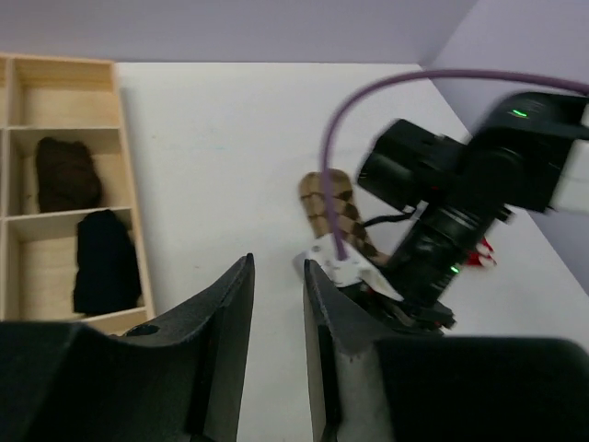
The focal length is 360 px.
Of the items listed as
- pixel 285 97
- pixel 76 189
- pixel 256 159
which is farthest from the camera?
pixel 285 97

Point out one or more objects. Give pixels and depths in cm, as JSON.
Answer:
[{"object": "black sock", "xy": [106, 262], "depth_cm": 34.1}]

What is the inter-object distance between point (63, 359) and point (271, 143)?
52.6cm

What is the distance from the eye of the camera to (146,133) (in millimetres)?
478

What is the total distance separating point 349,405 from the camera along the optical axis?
0.051 metres

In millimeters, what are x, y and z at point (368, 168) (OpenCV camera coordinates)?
(66, -49, 317)

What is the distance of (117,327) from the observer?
33.1 centimetres

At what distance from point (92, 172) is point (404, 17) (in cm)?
60.7

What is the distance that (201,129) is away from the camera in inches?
20.13

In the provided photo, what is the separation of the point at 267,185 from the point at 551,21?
567mm

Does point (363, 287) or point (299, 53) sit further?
point (299, 53)

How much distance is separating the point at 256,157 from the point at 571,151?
38.0 cm

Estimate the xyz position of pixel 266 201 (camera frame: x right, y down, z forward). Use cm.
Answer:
(-3.6, -3.0, 48.7)

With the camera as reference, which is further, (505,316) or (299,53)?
(299,53)

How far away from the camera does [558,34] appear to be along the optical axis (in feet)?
1.976

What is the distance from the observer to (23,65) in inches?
16.75

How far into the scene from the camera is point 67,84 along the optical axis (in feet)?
1.510

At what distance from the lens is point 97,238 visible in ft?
1.134
